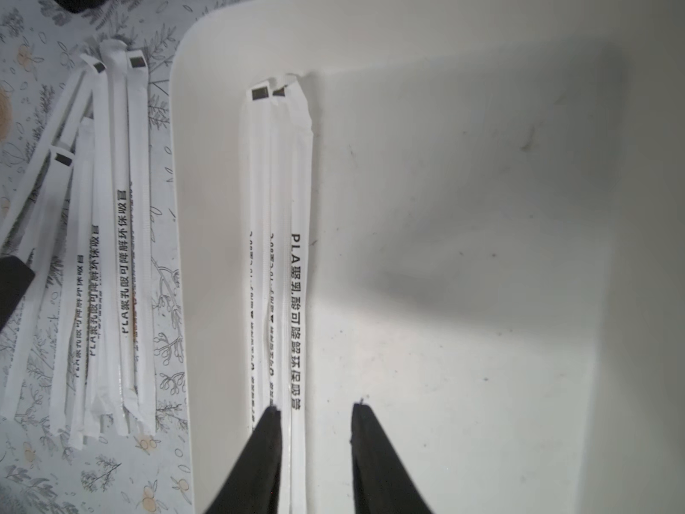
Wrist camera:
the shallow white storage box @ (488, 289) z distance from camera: 0.135 m.
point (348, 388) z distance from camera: 0.154 m.
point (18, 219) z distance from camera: 0.202 m.
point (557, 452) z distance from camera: 0.138 m.
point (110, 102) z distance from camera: 0.171 m.
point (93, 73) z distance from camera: 0.171 m.
